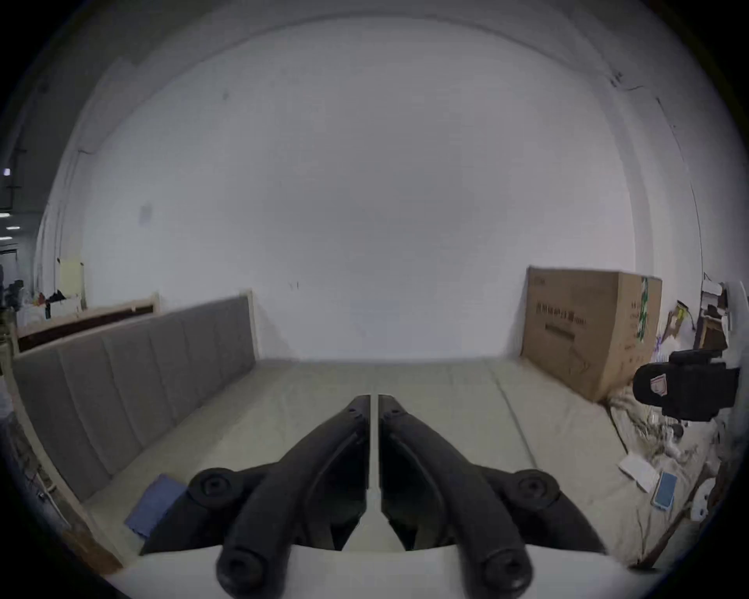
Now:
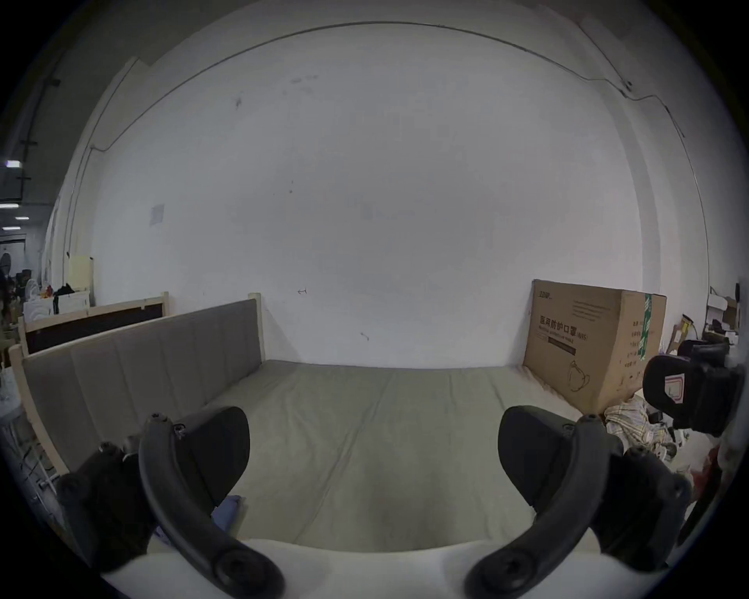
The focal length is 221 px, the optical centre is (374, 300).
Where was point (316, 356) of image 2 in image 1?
[311, 352]
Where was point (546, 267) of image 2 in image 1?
[541, 255]
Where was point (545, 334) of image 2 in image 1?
[542, 321]
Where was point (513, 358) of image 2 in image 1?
[512, 347]
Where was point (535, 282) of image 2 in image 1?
[530, 269]
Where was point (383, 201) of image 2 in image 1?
[375, 193]
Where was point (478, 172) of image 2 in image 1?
[469, 162]
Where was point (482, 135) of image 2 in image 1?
[472, 127]
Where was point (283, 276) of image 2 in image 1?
[274, 272]
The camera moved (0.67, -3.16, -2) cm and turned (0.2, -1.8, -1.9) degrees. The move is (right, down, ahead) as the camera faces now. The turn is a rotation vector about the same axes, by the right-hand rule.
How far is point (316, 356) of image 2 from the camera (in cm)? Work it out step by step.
Match in image 1: (311, 352)
Lens distortion: small
Corrected for the turn = (311, 352) rotated by (-0.2, 1.8, 1.9) degrees = (317, 350)
Shift in y = 350 - 356 = -6 px, too small to triangulate
Depth ≈ 115.2 cm
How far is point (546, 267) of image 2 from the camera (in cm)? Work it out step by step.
Match in image 1: (541, 255)
Lens distortion: too large to triangulate
Depth ≈ 99.7 cm
